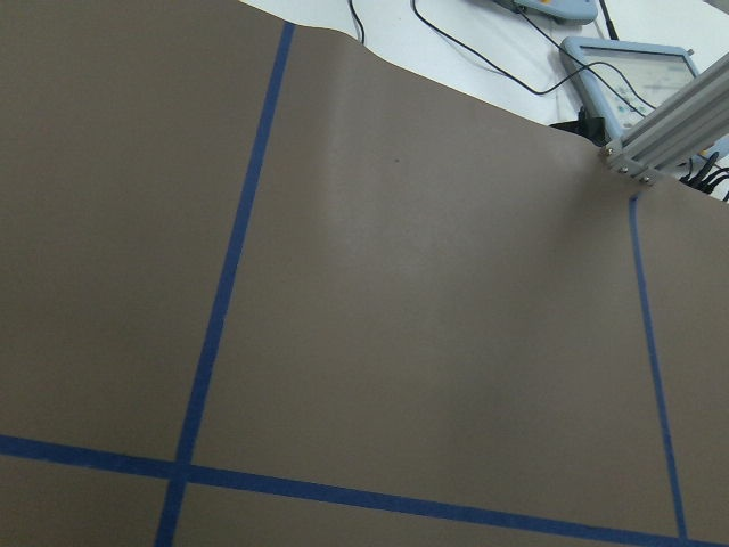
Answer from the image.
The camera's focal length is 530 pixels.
**depth of the spot at pixel (705, 234)
Answer in centimeters. Round it.**
About 61 centimetres from the camera.

**depth of the spot at pixel (649, 156)
Answer in centimeters. Round it.**
About 56 centimetres from the camera.

**depth of the spot at pixel (40, 130)
Answer in centimeters. Round it.**
About 36 centimetres from the camera.

**depth of the spot at pixel (131, 326)
Answer in centimeters. Round it.**
About 34 centimetres from the camera.

**depth of the spot at pixel (604, 112)
Answer in centimeters. Round it.**
About 76 centimetres from the camera.

